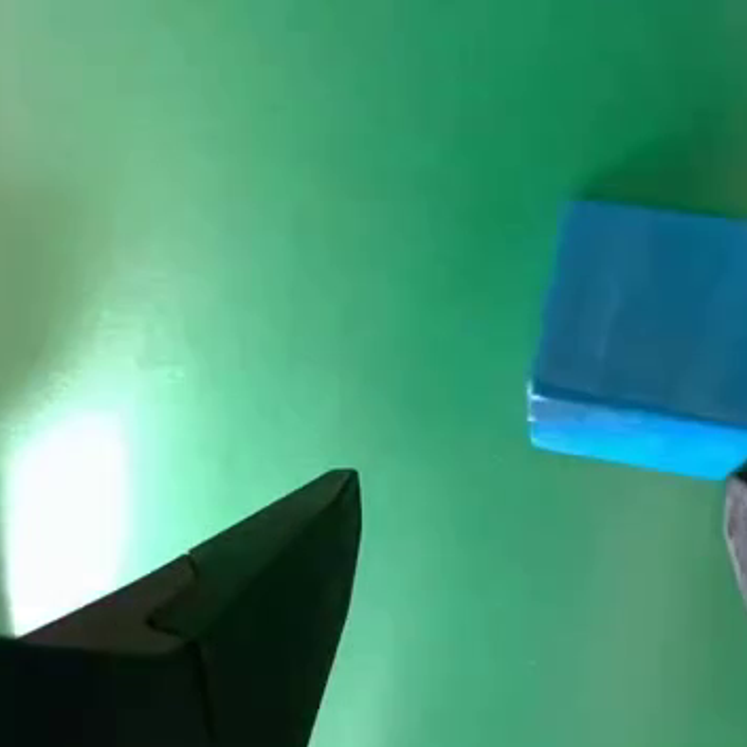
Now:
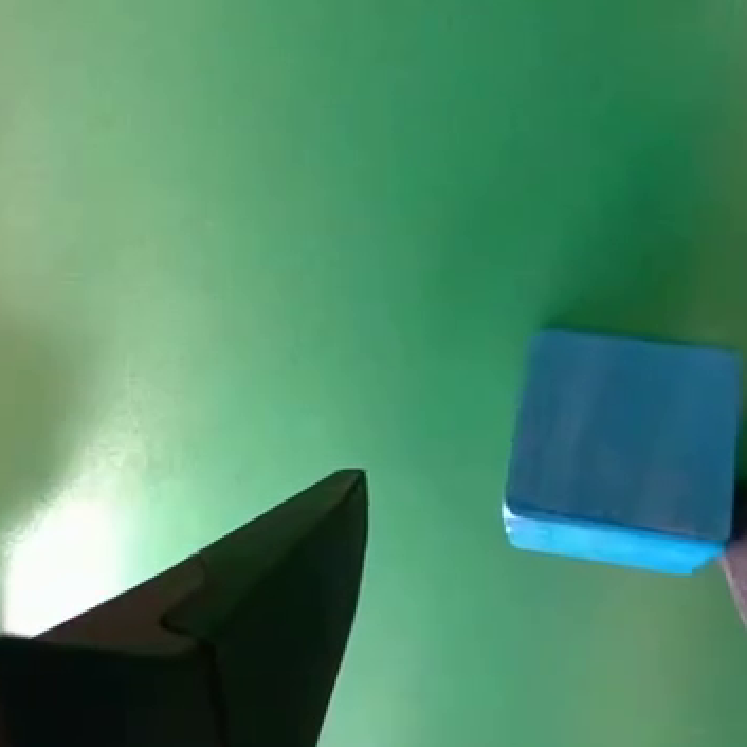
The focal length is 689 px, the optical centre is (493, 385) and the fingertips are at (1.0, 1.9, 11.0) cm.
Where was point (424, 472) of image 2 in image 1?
[441, 359]
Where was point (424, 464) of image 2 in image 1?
[446, 344]
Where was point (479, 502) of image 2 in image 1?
[498, 392]
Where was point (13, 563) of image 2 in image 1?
[10, 457]
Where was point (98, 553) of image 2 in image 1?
[102, 449]
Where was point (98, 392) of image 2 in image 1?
[97, 269]
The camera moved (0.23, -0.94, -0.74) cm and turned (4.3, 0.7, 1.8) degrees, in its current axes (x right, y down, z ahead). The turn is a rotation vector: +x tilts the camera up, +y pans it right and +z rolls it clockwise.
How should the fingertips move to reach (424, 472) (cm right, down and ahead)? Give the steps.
Match in image 1: (441, 359)
Lens distortion: small
With the camera's turn undone = (441, 359) rotated by (-4.3, -0.7, -1.8) degrees = (433, 413)
Shift in y = 413 − 472 = -59 px
Pixels from centre = 413 − 385 = 28 px
Depth = (focal length × move down − pixels from centre × move ahead) / shift = (689 × (-0.94) − 28 × (-0.74)) / (-59) = (-647.66 − (-20.72)) / (-59) = -626.94 / (-59) = 10.6 cm
Right of the camera = (x − centre x) × depth / focal length = (424 − 493) × 10.6 / 689 = -1.1 cm
Down from the camera = (y − centre y) × depth / focal length = (472 − 385) × 10.6 / 689 = 1.3 cm
Offset = (right, down, depth) − fingertips = (-1.1, 1.3, 10.6) − (1.0, 1.9, 11.0) = (-2.1, -0.6, -0.4) cm
Between the fingers? maybe
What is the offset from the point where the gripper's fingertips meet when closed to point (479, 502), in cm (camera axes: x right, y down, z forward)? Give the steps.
Match in image 1: (498, 392)
Lens distortion: small
With the camera's turn undone = (498, 392) rotated by (-4.3, -0.7, -1.8) degrees = (491, 444)
Shift in y = 444 − 502 = -58 px
Pixels from centre = 444 − 385 = 59 px
Depth = (focal length × move down − pixels from centre × move ahead) / shift = (689 × (-0.94) − 59 × (-0.74)) / (-58) = (-647.66 − (-43.66)) / (-58) = -604 / (-58) = 10.4 cm
Right of the camera = (x − centre x) × depth / focal length = (479 − 493) × 10.4 / 689 = -0.2 cm
Down from the camera = (y − centre y) × depth / focal length = (502 − 385) × 10.4 / 689 = 1.8 cm
Offset = (right, down, depth) − fingertips = (-0.2, 1.8, 10.4) − (1.0, 1.9, 11.0) = (-1.2, -0.1, -0.6) cm
Between the fingers? yes
